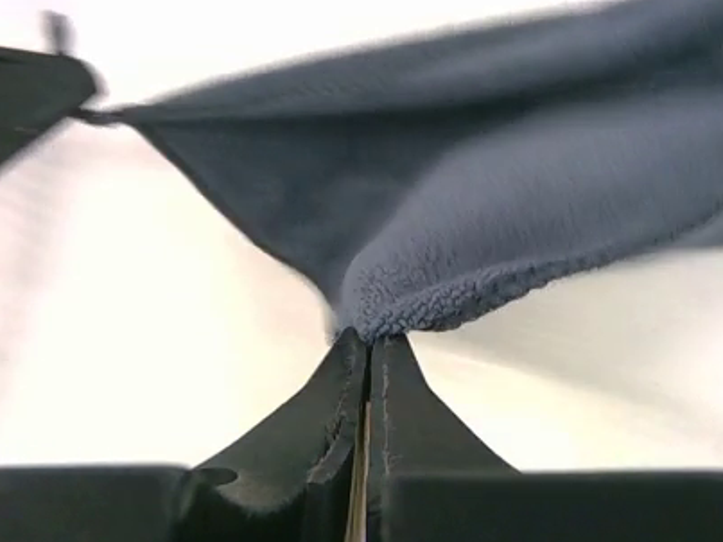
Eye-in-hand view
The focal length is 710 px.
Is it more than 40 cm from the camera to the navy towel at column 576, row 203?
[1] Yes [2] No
[2] No

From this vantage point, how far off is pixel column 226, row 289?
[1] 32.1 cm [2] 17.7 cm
[1] 32.1 cm

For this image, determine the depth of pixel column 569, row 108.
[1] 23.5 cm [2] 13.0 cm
[1] 23.5 cm

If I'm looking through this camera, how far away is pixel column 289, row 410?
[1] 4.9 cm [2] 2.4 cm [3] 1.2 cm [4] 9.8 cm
[4] 9.8 cm

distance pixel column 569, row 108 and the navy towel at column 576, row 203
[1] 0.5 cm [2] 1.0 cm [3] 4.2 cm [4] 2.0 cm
[3] 4.2 cm

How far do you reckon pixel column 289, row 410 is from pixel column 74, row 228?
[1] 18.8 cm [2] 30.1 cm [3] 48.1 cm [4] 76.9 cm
[2] 30.1 cm

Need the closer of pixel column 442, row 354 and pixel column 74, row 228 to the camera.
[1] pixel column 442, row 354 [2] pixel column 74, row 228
[1] pixel column 442, row 354

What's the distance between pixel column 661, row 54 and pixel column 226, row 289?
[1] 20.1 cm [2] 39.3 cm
[1] 20.1 cm

